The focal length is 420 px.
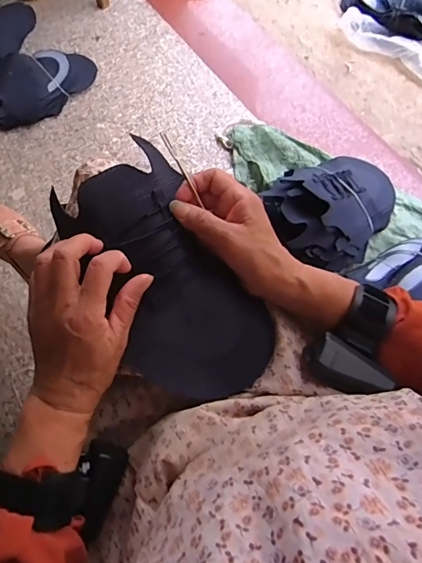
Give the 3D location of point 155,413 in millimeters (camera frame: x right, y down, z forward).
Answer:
(-53, 122, 400)

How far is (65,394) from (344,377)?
0.221 m

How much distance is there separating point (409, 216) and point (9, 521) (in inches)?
37.94

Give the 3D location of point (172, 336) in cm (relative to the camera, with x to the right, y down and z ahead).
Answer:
(-3.5, 4.6, 36.5)

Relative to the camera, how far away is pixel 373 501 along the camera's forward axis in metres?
0.235

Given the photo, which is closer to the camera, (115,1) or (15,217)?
(15,217)

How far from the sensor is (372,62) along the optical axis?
4.008ft

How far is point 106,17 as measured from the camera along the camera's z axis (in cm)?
118.1

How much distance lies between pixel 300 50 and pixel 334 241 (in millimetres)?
681

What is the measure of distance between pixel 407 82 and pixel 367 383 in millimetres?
1164

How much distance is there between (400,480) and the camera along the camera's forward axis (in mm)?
248

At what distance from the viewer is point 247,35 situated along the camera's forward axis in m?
1.159

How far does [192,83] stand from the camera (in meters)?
1.108

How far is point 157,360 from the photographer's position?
368 millimetres

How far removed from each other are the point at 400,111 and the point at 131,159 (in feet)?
2.449

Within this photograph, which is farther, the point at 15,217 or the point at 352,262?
the point at 352,262

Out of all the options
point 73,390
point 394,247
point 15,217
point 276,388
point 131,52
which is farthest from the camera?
point 131,52

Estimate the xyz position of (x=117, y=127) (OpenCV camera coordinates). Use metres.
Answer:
(-0.245, -0.405, 1.041)

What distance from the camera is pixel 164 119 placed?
41.30 inches

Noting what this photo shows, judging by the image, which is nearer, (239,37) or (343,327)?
(343,327)

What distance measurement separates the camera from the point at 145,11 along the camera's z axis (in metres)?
1.203

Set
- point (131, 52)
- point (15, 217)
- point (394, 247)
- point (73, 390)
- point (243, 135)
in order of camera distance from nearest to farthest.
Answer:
point (73, 390)
point (15, 217)
point (394, 247)
point (243, 135)
point (131, 52)

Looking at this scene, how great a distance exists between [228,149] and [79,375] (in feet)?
2.679
